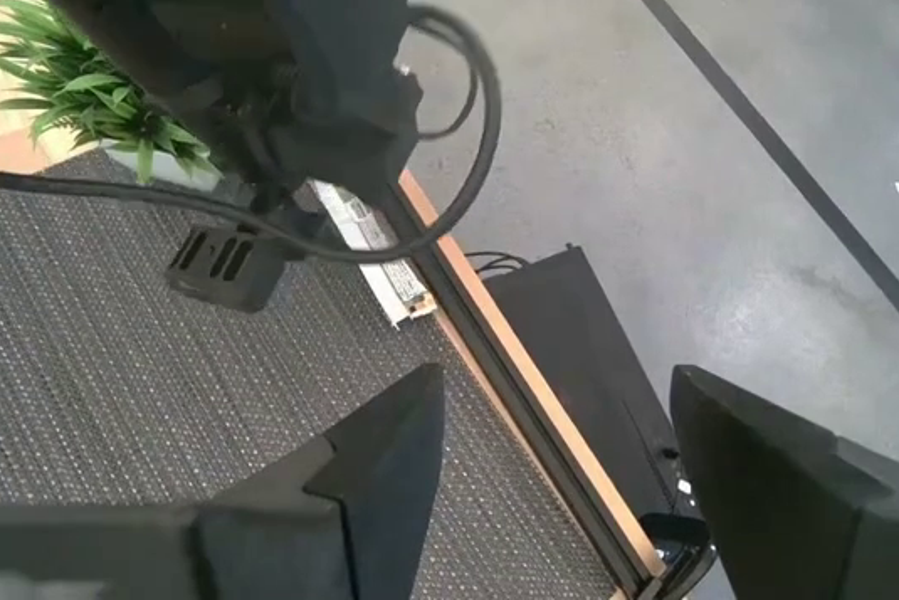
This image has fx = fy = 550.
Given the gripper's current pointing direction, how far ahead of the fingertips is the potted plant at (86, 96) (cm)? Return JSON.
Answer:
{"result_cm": 23}
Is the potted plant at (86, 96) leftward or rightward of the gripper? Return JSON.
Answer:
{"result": "left"}
